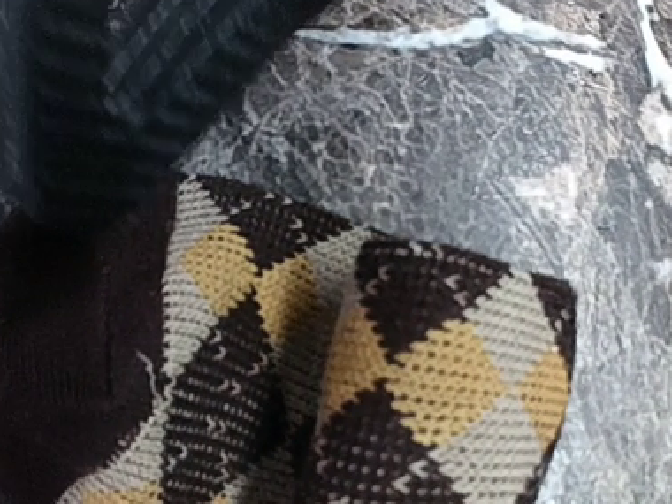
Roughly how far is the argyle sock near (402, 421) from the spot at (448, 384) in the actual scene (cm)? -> Close to 0.7 cm.
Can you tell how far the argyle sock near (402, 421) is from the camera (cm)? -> I'd estimate 7.2 cm.
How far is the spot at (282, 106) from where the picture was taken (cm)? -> About 11.6 cm from the camera.
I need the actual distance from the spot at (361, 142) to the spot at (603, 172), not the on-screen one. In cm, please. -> 5.1 cm
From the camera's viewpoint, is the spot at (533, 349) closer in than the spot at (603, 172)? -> Yep.
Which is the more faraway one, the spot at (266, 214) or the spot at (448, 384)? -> It would be the spot at (266, 214).
